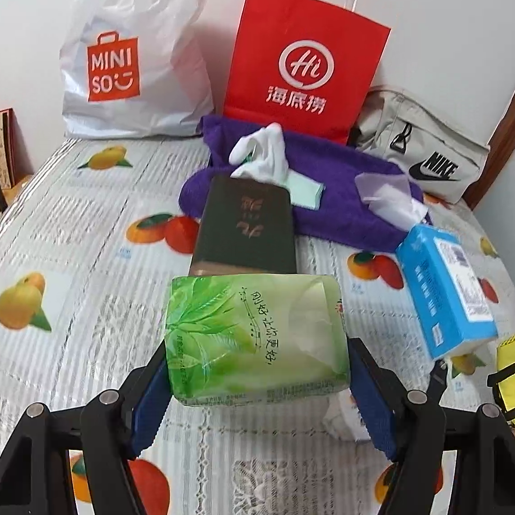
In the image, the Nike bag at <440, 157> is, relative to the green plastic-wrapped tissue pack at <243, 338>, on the right.
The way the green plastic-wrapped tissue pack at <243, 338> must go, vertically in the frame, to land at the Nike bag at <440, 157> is up.
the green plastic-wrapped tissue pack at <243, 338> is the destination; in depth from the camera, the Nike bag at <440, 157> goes closer
